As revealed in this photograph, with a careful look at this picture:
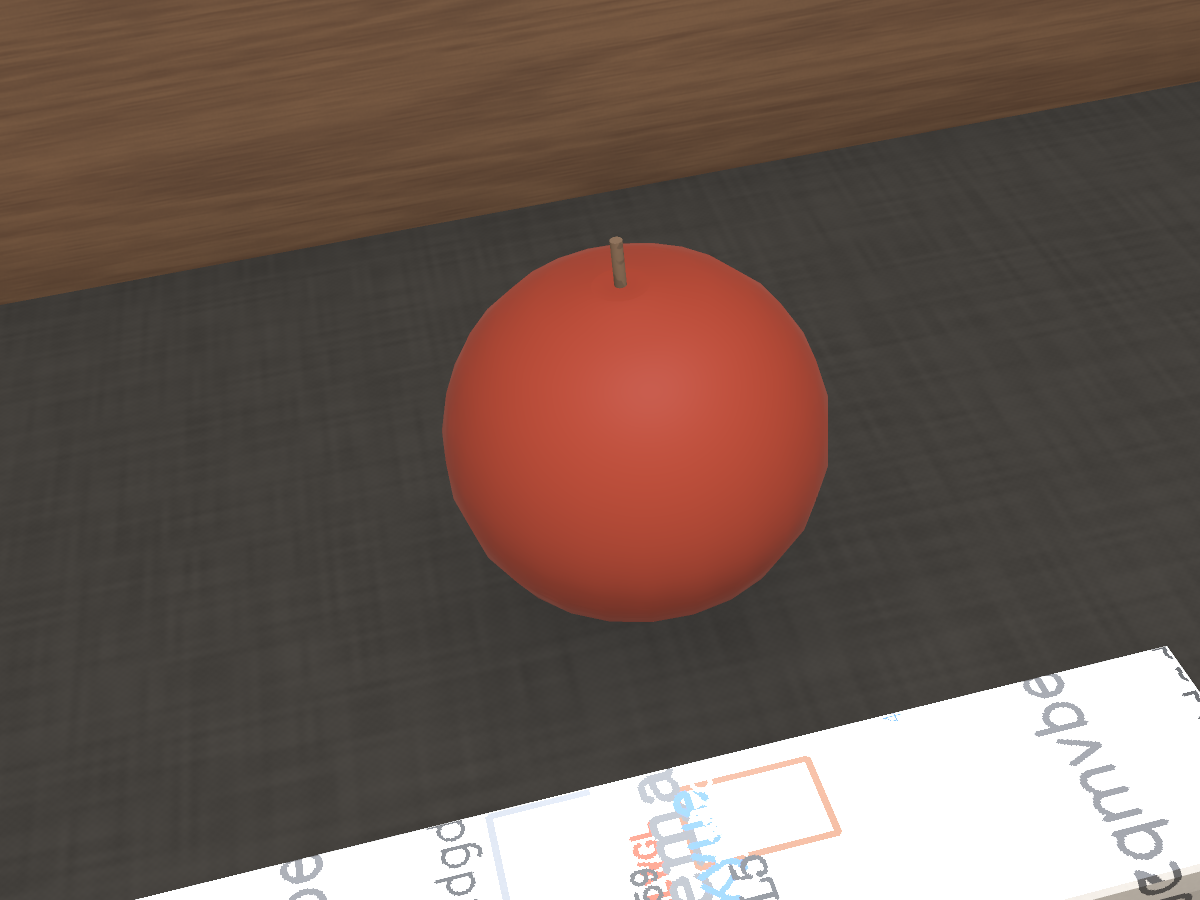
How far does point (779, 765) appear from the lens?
0.839ft

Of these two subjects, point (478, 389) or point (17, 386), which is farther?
point (17, 386)

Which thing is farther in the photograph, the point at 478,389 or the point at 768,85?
the point at 768,85

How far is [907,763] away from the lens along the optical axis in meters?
0.25

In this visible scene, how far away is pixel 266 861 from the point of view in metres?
0.30

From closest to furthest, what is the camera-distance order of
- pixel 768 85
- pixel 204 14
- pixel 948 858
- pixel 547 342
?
1. pixel 948 858
2. pixel 547 342
3. pixel 204 14
4. pixel 768 85

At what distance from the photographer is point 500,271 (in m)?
0.45

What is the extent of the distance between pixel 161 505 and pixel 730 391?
161mm

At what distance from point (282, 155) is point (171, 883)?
231 mm

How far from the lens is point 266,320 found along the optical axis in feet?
1.44

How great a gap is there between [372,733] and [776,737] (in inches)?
3.24

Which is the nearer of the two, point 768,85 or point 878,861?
point 878,861

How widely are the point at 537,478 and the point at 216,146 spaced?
0.21 meters

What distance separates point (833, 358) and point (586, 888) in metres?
0.20

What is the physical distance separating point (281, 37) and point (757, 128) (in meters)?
0.15

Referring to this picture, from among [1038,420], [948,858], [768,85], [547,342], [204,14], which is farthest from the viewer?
[768,85]

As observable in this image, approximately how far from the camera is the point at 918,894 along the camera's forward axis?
235mm

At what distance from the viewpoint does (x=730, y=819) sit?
249 mm

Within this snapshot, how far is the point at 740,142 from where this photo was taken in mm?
482

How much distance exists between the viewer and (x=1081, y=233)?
1.425 feet

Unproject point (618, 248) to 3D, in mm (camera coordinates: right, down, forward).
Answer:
(4, -38, 297)

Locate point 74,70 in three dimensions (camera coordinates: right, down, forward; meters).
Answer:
(-0.144, -0.104, 0.427)

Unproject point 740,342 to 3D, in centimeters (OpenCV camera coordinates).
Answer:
(2.7, -2.1, 29.7)
